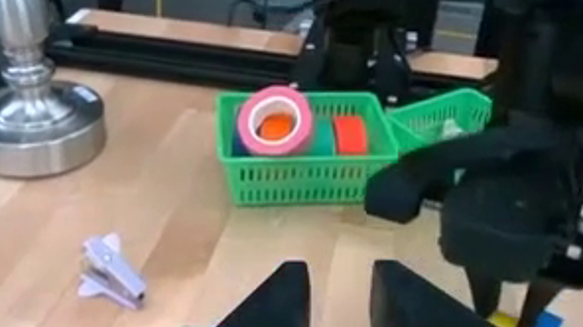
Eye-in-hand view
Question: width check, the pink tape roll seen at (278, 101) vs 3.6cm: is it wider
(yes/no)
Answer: Yes

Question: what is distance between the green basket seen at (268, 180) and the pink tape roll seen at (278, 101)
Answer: About 6.7cm

